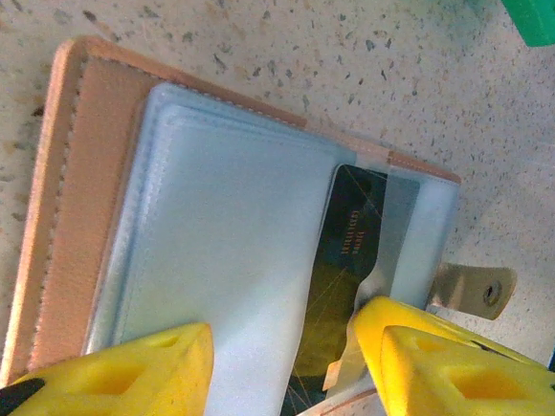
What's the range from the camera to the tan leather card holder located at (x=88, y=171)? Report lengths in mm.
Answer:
70 millimetres.
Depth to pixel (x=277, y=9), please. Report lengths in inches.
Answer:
3.7 inches.
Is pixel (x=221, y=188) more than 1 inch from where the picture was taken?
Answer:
Yep.
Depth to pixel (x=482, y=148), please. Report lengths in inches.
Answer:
7.4 inches.
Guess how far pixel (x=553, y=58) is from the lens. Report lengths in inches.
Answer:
8.8 inches.
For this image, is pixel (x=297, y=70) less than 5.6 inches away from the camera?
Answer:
Yep.
